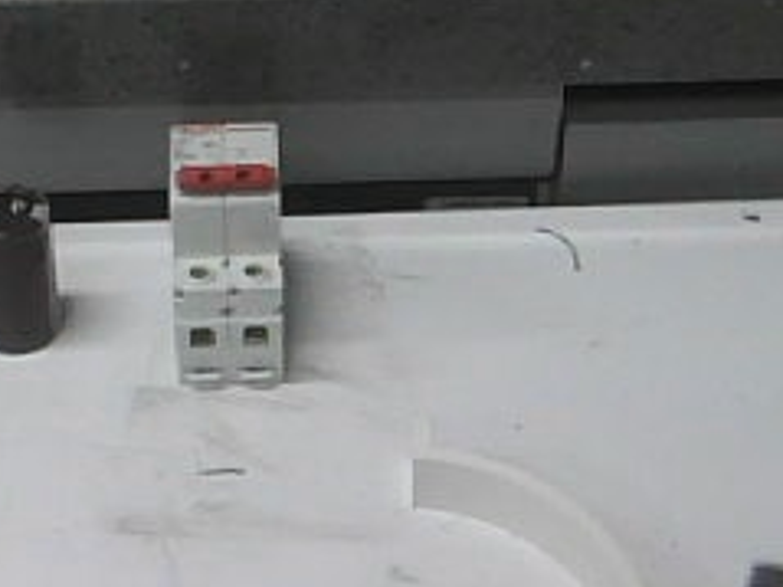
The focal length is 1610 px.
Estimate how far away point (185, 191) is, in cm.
49.7
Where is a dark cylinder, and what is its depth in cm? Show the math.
Location: (8, 254)
Edges: (0, 186), (22, 352)
Span in the image = √((22 - 0)² + (352 - 186)²) = 167 px
Actual span ≈ 5.7 cm
Depth = focal length × actual span / span in the image = 1610 × 5.7 / 167 = 55.0 cm
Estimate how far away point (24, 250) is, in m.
0.521
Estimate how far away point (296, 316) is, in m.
0.554
